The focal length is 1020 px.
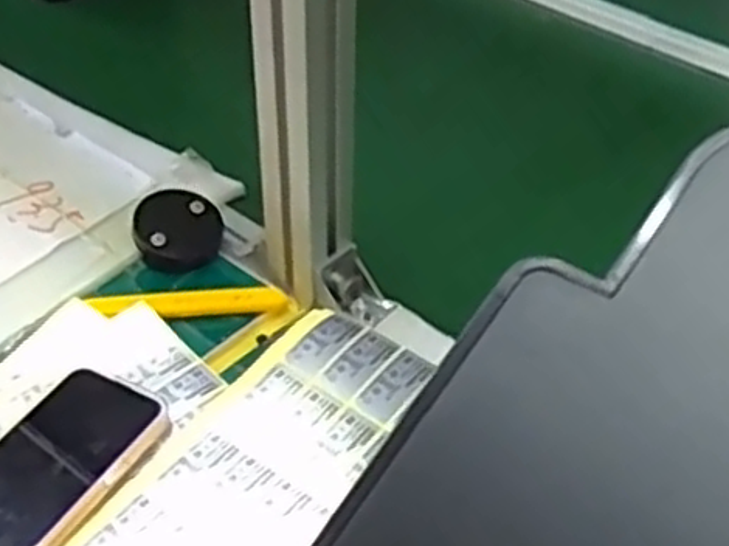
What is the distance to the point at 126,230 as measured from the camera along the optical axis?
0.688 m

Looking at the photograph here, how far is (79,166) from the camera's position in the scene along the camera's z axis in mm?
749

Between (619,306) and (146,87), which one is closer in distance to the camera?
(619,306)

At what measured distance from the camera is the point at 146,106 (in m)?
1.138

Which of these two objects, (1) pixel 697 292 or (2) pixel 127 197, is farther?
(2) pixel 127 197

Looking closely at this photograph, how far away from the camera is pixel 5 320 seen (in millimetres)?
641

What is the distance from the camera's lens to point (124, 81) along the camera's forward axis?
1119 millimetres

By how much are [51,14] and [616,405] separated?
104.0 cm

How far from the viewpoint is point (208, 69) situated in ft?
3.670

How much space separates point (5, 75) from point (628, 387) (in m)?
0.825

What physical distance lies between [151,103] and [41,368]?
1.913 ft

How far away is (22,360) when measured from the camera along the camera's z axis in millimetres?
609

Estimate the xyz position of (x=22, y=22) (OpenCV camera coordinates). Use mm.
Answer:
(-349, -254, 1048)

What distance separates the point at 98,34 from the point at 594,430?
105.3 cm

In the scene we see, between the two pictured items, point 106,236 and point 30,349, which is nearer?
point 30,349

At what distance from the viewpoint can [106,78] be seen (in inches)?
43.89

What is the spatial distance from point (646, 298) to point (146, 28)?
3.395ft

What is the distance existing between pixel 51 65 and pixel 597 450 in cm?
107.2

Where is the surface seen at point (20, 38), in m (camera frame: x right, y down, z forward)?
(-0.355, -0.242, 1.061)

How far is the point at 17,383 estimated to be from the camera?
60.1 centimetres

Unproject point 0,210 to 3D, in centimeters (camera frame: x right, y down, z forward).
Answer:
(-25.5, -4.4, 71.0)

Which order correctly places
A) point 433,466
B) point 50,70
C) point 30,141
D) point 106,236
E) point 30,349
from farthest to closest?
point 50,70, point 30,141, point 106,236, point 30,349, point 433,466

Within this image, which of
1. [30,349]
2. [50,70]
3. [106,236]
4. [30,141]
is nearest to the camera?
[30,349]
